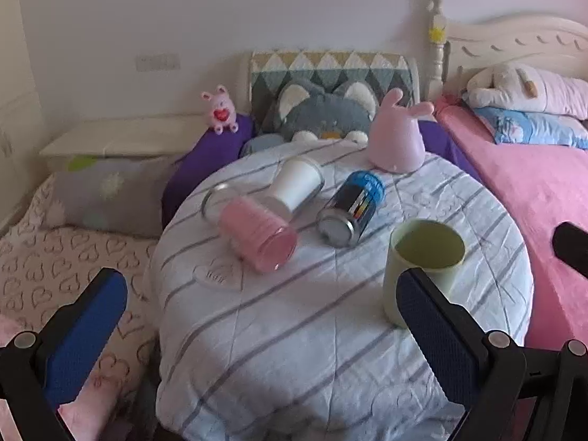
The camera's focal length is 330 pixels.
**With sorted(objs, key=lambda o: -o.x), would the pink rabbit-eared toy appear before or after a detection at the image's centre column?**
before

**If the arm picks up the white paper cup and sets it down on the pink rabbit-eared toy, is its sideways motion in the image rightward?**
yes

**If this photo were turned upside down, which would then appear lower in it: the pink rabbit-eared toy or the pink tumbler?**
the pink rabbit-eared toy

